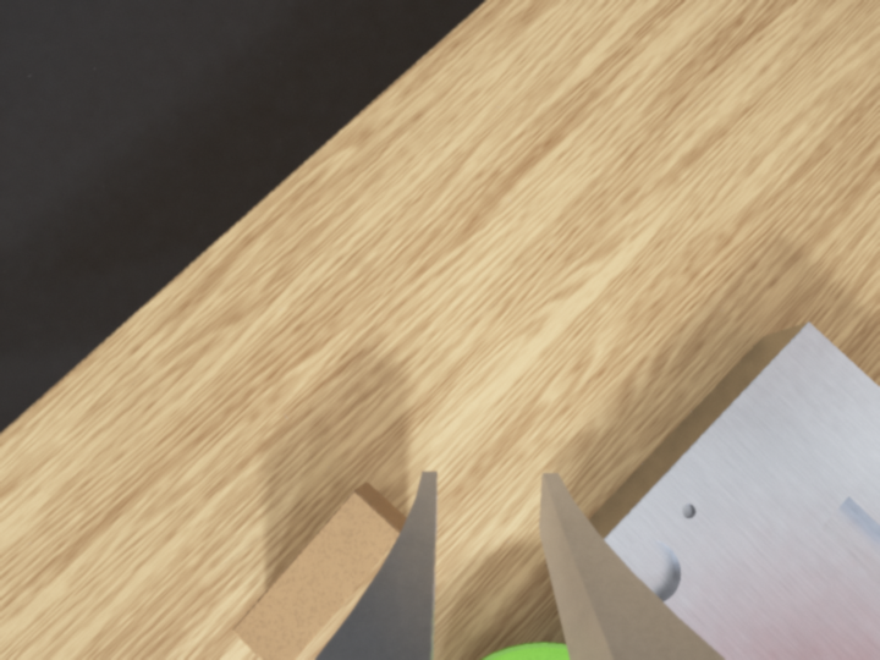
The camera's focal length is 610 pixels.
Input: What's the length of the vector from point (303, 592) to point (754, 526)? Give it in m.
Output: 0.189 m
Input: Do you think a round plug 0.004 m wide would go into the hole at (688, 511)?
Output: yes
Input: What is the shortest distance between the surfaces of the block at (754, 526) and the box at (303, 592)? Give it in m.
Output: 0.069 m
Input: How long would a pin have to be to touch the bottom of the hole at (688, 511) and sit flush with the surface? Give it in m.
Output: 0.004 m
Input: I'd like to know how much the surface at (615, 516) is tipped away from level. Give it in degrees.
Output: 90 deg
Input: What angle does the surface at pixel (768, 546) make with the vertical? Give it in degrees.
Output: 90 deg
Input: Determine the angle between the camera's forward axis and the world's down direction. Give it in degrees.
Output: 10 deg
